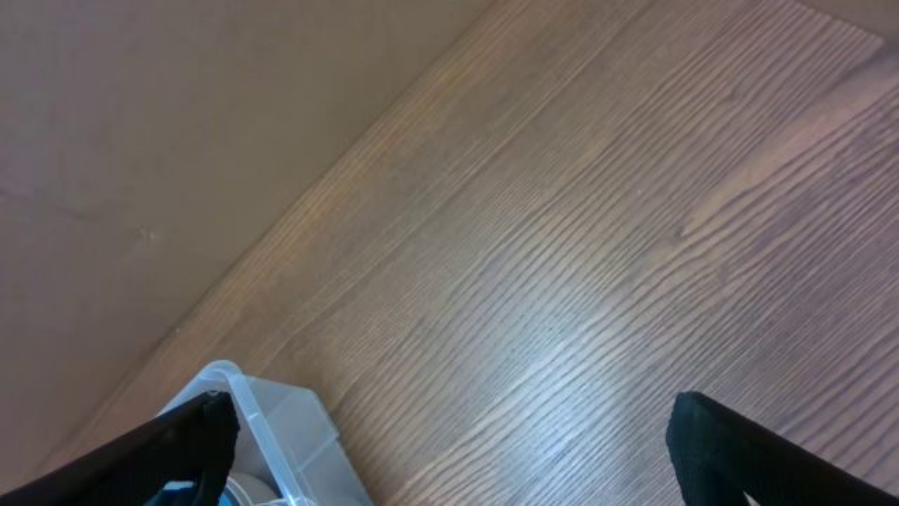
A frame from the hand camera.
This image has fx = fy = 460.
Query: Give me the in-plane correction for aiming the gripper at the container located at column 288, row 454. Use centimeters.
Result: left: 13.4; down: 24.5
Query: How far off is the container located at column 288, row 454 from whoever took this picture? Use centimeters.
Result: 38.4
